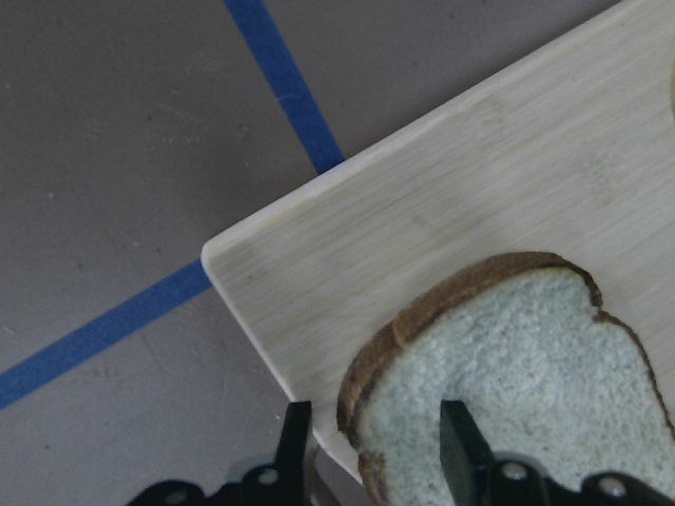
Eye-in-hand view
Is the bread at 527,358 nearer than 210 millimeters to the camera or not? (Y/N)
Y.
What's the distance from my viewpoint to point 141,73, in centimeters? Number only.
13.7
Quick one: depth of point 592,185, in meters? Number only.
0.160
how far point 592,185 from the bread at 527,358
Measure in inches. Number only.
2.4
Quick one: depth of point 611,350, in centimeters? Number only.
16.0
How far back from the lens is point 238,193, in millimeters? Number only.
151
